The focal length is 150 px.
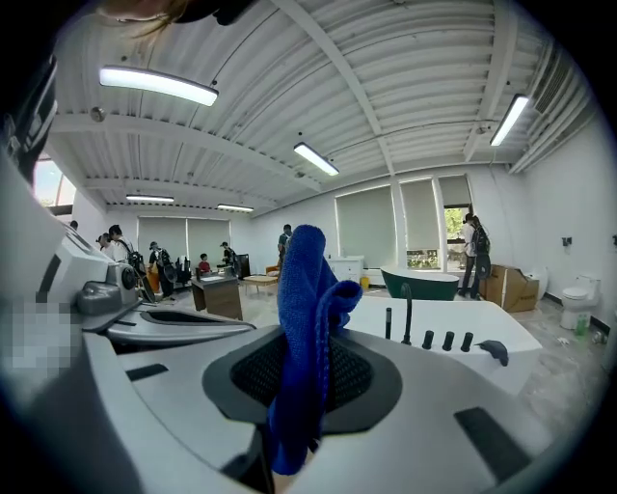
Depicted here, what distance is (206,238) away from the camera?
14.501 feet

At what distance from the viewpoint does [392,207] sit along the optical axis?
10.191 feet

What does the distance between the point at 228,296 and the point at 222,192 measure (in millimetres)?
3099

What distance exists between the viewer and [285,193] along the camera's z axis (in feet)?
13.835

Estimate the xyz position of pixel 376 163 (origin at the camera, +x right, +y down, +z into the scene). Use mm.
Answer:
(1538, -2009, 2693)

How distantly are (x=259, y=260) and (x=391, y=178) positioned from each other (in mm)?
5037

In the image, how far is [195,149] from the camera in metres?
1.768

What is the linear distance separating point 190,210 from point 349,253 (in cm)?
521.1

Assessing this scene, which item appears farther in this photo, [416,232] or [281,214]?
[281,214]

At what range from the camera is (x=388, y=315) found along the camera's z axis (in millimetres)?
623

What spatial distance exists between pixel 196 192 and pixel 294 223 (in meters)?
2.959

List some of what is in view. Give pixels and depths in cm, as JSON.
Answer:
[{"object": "cloth", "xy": [307, 281], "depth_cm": 9.8}]

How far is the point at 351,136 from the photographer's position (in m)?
1.939

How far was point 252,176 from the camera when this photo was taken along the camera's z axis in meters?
3.019

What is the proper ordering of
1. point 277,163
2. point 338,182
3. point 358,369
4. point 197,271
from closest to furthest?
point 358,369 < point 197,271 < point 277,163 < point 338,182

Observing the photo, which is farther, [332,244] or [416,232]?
[332,244]

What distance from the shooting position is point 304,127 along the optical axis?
5.724ft

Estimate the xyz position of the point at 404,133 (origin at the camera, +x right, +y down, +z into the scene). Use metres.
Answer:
(1.606, -1.990, 1.697)
